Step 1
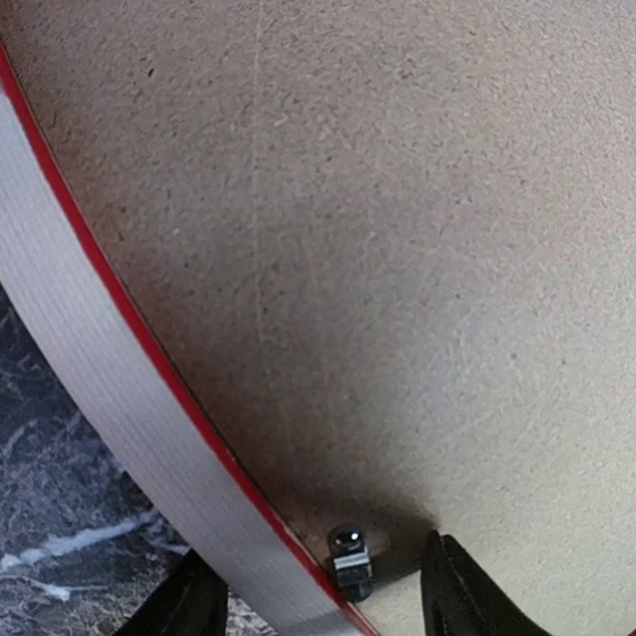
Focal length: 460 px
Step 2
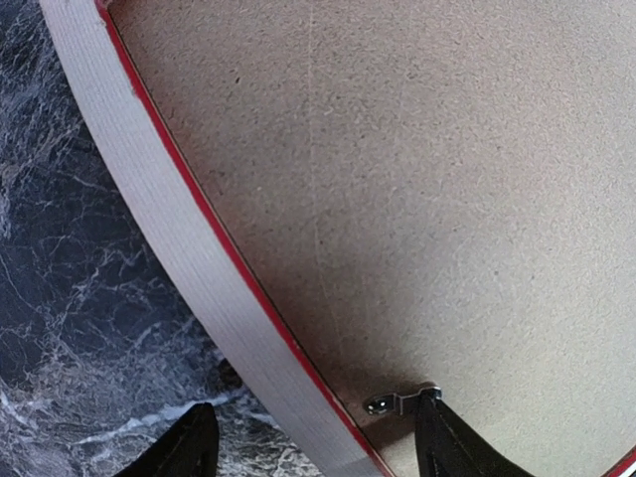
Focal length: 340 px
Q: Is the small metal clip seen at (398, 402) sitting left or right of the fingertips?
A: Right
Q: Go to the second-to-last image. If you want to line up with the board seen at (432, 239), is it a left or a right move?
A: Right
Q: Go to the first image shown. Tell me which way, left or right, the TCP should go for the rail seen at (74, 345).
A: Left
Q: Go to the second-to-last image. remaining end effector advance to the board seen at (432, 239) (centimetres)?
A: ~1.7 centimeters
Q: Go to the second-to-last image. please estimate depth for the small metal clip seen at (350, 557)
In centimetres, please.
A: ~9.4 centimeters
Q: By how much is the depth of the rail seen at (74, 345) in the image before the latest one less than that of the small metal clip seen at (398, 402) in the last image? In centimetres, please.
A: 3.0 centimeters
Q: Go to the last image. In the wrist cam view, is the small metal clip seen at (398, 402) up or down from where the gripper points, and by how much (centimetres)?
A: 0.2 centimeters up
